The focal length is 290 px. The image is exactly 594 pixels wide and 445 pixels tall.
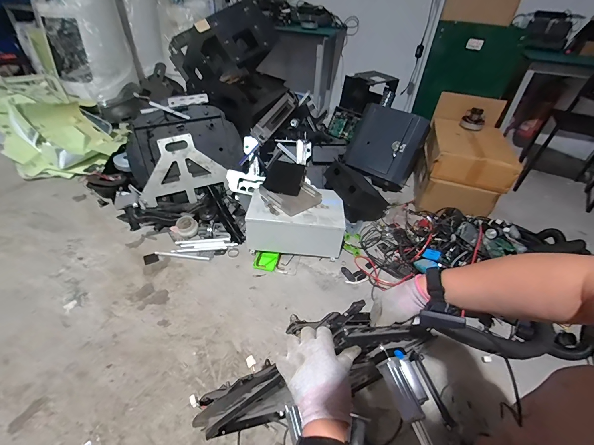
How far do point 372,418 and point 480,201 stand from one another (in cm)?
122.8

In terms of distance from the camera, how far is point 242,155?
5.040 ft

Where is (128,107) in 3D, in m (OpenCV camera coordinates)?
(-1.343, -0.917, 2.320)

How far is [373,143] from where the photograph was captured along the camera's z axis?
175.4cm

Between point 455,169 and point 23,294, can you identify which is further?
point 455,169

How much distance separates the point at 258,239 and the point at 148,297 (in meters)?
0.50

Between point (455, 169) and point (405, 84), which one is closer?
point (455, 169)

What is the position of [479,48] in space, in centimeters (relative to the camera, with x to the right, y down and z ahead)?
(102.3, -97.5, 162.4)

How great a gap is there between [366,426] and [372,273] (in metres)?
0.61

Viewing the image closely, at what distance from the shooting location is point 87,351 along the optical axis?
0.98 m

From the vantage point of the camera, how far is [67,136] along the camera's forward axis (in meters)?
1.85

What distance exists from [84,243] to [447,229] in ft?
5.63

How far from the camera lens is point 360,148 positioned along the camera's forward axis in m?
1.80

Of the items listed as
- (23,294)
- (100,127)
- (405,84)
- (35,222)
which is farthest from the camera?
(405,84)

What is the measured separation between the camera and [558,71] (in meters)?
1.79

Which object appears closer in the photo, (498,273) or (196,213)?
(498,273)

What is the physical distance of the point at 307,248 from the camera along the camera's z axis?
1330 mm

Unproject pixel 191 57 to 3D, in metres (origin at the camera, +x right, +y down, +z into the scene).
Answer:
(-0.560, -0.878, 1.547)

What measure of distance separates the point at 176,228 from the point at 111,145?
0.95 meters

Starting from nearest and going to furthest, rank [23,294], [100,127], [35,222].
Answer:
[23,294] → [35,222] → [100,127]

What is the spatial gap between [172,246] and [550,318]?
53.13 inches

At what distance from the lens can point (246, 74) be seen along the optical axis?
1817mm

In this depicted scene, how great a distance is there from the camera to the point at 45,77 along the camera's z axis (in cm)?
210.4
